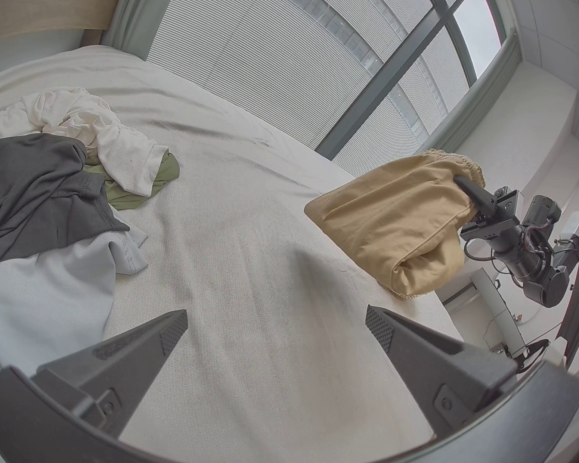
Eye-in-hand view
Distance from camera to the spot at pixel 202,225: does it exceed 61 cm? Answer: Nope
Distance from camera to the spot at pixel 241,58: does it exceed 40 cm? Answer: Yep
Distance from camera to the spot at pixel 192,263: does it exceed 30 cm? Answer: Nope
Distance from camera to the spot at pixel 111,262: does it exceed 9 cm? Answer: Yep
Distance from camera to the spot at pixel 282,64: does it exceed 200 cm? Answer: Nope
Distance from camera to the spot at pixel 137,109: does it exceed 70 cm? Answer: Nope
